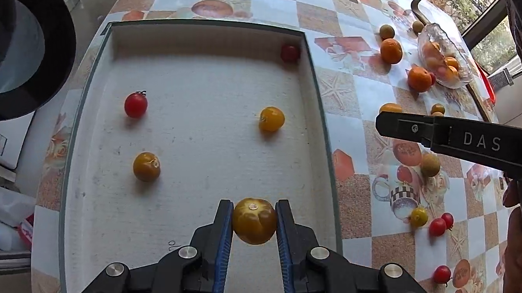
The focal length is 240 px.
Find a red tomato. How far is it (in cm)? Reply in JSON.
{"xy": [136, 105], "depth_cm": 18.7}
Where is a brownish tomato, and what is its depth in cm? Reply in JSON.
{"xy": [146, 167], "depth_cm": 16.7}
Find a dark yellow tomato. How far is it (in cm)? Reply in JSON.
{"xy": [254, 221], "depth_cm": 10.7}
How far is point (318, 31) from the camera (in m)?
0.289
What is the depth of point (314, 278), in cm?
6.8
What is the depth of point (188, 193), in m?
0.184
